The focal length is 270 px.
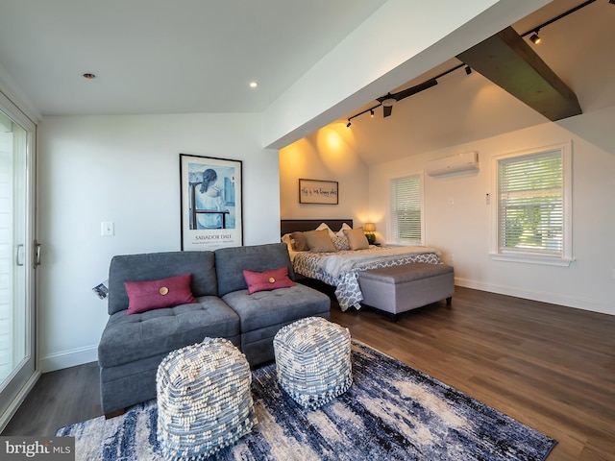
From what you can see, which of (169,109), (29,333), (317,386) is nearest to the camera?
(317,386)

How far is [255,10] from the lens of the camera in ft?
5.26

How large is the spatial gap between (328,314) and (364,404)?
94 cm

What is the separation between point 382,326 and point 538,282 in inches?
108

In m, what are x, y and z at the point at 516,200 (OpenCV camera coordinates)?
(3.34, -0.48, 4.35)

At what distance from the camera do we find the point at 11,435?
1605 millimetres

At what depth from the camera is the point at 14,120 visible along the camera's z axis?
1.99m

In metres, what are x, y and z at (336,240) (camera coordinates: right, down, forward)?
(0.56, 0.19, 5.18)

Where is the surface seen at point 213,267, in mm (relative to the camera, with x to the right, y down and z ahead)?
(-979, 386, 2844)

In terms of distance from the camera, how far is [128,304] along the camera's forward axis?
2355 mm

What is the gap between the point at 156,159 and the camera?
284cm

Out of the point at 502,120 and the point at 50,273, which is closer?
the point at 50,273

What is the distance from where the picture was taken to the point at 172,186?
292 cm

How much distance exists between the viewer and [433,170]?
204 inches

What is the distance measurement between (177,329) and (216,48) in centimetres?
199

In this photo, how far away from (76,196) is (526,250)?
5.84 metres

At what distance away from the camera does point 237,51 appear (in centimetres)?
198

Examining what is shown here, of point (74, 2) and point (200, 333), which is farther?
point (200, 333)

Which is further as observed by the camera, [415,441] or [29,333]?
[29,333]

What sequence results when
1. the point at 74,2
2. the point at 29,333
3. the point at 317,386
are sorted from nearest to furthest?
the point at 74,2
the point at 317,386
the point at 29,333

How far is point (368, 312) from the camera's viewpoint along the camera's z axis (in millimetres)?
3711

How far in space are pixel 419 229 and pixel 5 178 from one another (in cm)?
593

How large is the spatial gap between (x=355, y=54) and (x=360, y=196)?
15.2 feet
